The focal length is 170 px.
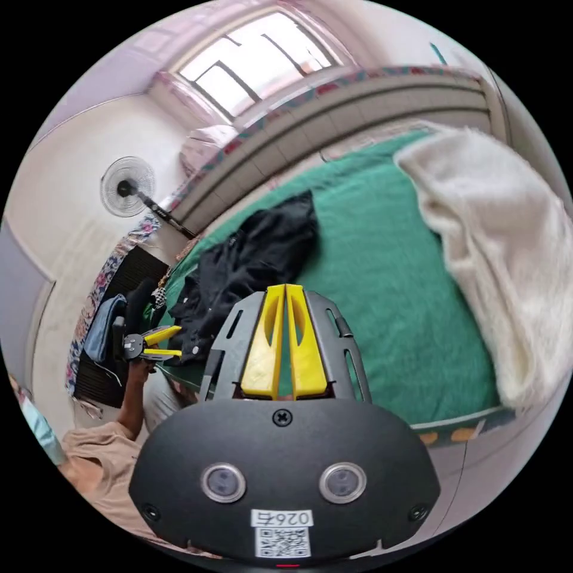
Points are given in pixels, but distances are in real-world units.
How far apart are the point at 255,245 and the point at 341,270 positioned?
0.295m

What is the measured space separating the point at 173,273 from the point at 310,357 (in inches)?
53.06

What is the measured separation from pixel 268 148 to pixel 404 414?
156.8 centimetres

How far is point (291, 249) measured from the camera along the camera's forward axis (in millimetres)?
372

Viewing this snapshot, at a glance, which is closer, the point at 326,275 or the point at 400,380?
the point at 400,380

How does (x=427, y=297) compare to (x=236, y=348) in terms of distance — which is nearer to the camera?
(x=236, y=348)

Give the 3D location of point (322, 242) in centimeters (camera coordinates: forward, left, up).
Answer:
(36.1, -7.5, 10.6)

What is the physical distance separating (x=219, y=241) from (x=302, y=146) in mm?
1015

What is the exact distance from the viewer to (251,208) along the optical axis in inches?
27.96

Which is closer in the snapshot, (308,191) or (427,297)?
(427,297)

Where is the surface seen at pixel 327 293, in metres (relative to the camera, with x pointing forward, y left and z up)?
(0.297, -0.069, -0.006)

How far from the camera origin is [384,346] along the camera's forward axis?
204mm

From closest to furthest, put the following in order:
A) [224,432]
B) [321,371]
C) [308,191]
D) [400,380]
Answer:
[224,432]
[321,371]
[400,380]
[308,191]

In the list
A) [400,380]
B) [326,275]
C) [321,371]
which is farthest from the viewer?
[326,275]

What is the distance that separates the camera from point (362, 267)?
11.04 inches

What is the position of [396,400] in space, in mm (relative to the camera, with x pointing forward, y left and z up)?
(160, -137, -139)

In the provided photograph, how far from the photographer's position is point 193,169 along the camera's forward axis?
1847 millimetres

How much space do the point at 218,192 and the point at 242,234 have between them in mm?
1149

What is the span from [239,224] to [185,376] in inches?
24.60

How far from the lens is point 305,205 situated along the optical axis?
1.496ft

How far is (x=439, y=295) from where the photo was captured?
18.4cm

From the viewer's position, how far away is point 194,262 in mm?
902

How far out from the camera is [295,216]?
1.416 ft
